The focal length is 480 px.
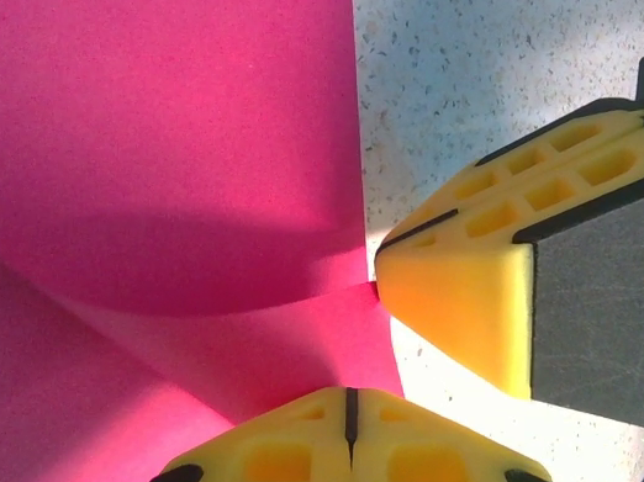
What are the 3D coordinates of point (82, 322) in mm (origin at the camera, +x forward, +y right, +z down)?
(95, -46, 16)

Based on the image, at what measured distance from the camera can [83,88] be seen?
0.303 feet

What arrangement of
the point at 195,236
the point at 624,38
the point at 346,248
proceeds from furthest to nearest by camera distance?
the point at 624,38
the point at 346,248
the point at 195,236

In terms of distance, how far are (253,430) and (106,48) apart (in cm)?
7.6

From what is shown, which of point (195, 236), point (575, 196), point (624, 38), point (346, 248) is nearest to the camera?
point (575, 196)

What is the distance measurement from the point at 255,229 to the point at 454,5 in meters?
0.105

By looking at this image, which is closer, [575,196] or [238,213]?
[575,196]

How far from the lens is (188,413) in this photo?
109 mm

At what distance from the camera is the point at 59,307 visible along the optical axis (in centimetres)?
9.2

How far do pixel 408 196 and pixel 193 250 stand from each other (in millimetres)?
72

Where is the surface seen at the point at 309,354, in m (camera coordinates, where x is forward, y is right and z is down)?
(0.129, -0.003, 0.030)

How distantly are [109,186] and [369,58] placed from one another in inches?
3.13

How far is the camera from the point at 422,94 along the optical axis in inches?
5.92

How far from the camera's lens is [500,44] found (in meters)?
0.175

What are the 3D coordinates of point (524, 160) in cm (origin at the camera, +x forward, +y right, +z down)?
(11.2, 4.9, -1.9)

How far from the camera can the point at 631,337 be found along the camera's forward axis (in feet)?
0.274

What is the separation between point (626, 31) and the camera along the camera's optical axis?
0.805 ft

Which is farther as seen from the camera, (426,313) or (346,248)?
(346,248)

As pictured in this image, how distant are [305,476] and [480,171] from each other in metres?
0.080

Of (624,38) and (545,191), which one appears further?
(624,38)

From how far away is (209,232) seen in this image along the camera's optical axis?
0.110 m

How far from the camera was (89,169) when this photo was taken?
0.094m

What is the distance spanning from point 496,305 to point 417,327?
24 mm
